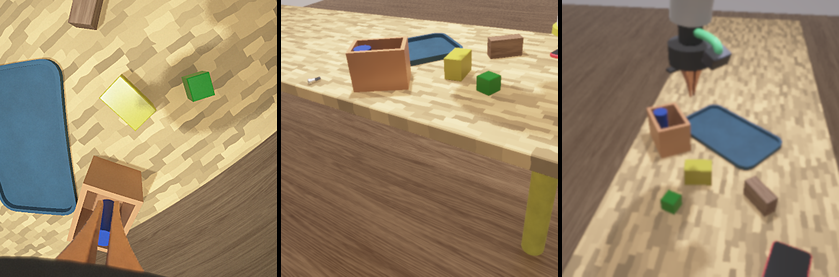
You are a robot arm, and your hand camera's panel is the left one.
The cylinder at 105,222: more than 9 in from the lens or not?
yes

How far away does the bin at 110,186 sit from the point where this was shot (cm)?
27.1 cm, roughly.

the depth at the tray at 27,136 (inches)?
I'd say 12.4 in.

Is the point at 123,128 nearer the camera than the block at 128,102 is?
no

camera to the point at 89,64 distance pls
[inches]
Depth: 11.2 in.

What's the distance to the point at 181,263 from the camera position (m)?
I'd estimate 1.673 m.

